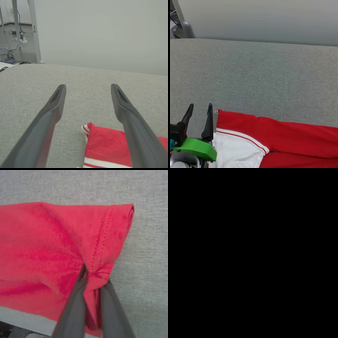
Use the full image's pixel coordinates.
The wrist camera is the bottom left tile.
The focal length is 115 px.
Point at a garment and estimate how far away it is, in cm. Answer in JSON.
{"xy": [21, 239], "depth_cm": 12.6}
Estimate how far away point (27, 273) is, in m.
0.133
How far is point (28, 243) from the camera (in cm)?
12.5
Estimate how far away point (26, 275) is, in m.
0.134
